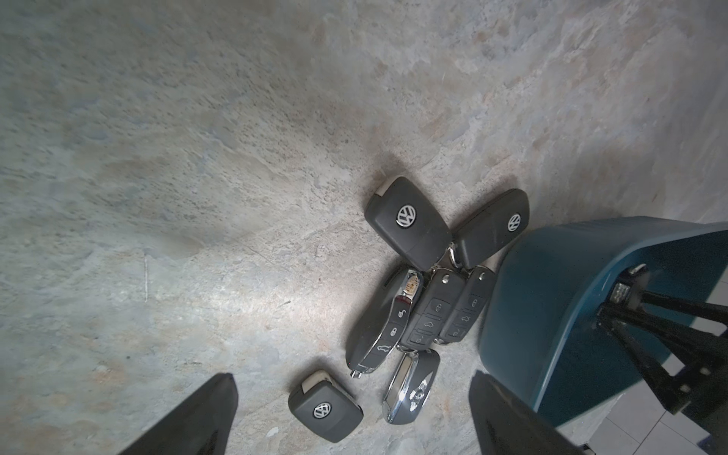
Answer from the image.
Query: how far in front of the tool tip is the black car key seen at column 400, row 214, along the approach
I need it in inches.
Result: approximately 2.8 inches
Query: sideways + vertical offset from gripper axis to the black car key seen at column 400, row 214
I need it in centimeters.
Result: 2.6 centimeters right; 3.5 centimeters up
